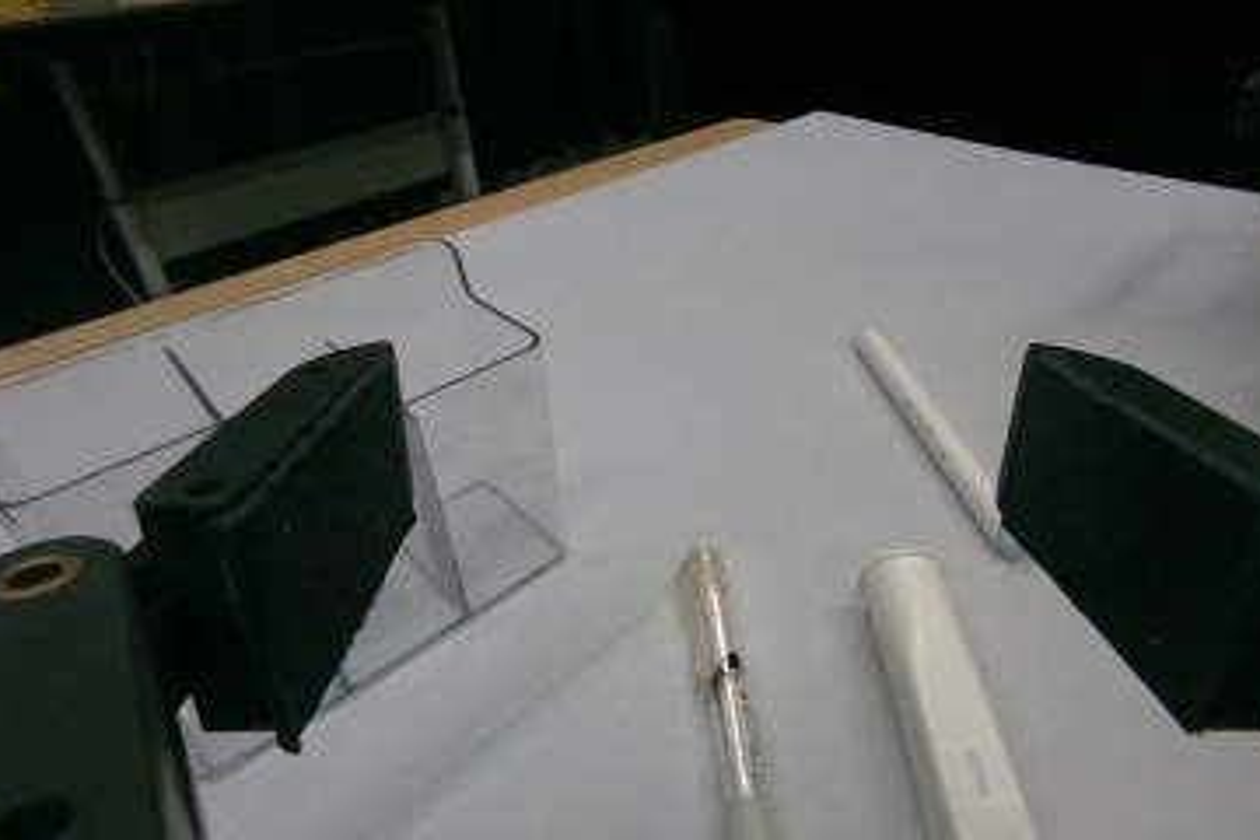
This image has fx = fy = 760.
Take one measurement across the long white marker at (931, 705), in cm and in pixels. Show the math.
Real span ≈ 2.2 cm
Opposite edges: (899, 716), (982, 689)
Span in the image = √((982 - 899)² + (716 - 689)²) = 87 px
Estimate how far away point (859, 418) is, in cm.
32.8
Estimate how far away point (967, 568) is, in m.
0.253
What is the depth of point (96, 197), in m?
1.463
